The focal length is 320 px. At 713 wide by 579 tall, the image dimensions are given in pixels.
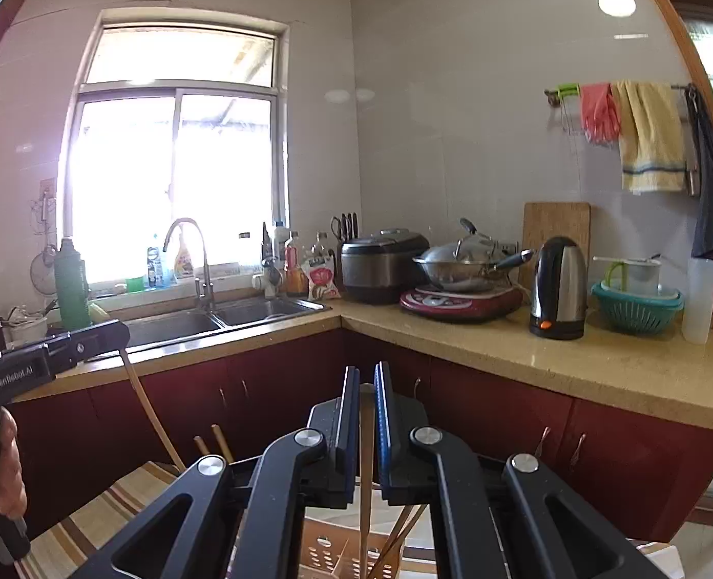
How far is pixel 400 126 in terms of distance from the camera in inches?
55.10

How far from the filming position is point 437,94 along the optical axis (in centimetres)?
119.1

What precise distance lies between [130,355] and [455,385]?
0.800 m

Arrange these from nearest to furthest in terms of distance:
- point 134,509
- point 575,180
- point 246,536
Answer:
1. point 246,536
2. point 134,509
3. point 575,180

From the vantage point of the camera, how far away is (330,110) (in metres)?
1.535

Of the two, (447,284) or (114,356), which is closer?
(114,356)

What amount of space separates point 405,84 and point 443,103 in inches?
11.07

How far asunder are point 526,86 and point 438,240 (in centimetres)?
77.8

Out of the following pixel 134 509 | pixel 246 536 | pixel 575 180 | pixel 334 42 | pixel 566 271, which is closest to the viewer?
pixel 246 536

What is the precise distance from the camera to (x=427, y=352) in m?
0.707

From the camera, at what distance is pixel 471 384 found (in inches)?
24.49

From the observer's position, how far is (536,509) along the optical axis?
4.7 cm

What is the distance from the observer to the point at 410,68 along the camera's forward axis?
1271mm

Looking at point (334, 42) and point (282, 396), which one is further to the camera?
point (334, 42)

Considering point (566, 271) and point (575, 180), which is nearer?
point (566, 271)

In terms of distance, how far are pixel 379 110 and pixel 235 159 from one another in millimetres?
795

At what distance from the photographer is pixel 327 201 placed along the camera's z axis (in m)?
1.586

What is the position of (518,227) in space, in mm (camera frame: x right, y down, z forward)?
(592, -232, 1031)

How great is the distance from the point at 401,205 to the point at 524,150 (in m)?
0.675

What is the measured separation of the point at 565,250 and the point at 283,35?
1.795 metres

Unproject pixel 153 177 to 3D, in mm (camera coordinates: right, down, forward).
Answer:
(-912, -508, 1128)

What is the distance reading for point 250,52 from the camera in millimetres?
1313

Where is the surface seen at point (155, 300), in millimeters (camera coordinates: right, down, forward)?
(-825, 40, 1100)
